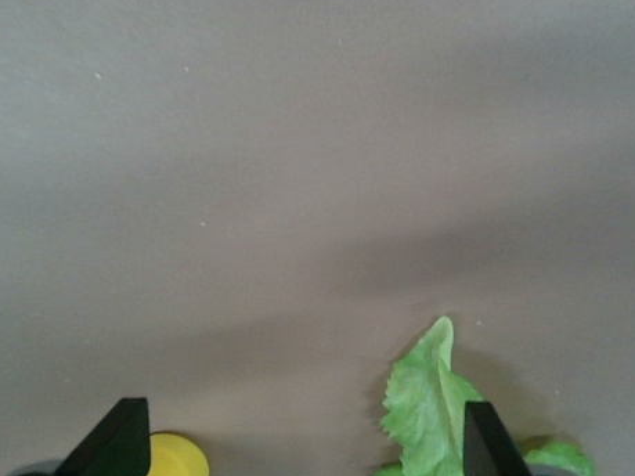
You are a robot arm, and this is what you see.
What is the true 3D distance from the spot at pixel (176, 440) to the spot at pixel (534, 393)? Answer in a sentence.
The distance from the spot at pixel (176, 440) to the spot at pixel (534, 393) is 197mm.

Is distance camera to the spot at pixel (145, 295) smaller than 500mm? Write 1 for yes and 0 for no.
1

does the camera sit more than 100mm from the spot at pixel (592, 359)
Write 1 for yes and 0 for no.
1

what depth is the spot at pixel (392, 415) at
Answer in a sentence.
Looking through the camera, the spot at pixel (392, 415) is about 283mm away.

